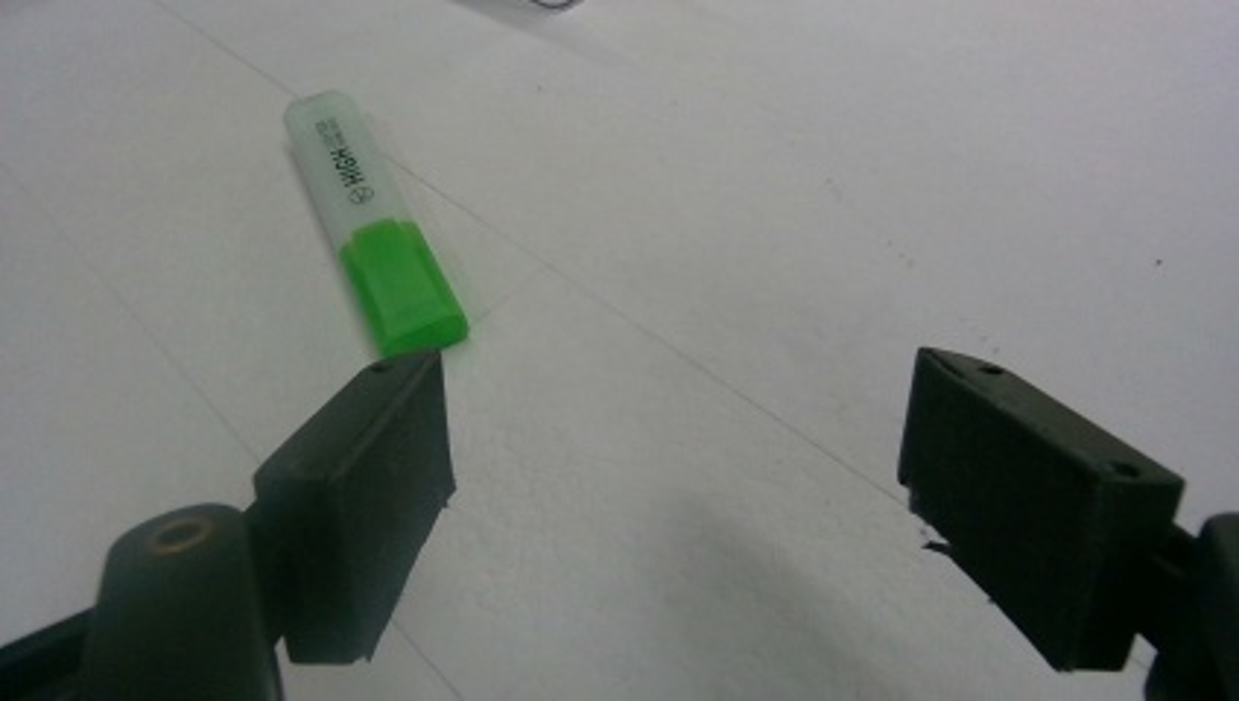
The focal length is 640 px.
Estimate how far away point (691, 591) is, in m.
0.140
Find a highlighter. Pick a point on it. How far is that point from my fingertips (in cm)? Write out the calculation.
Where the fingertips would meet: at (668, 387), depth ≈ 11.2 cm
Highlighter: at (407, 299), depth ≈ 16.9 cm
Ahead = object depth - fingertip depth = 16.9 - 11.2 = 5.7 cm
Right of the fingertips ≈ -6.5 cm
Down from the fingertips ≈ -2.0 cm
Distance = √(ahead² + right² + down²) = √(5.7² + (-6.5)² + (-2.0)²) = 8.9 cm
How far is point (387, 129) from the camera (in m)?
0.232
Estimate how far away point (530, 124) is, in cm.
23.2
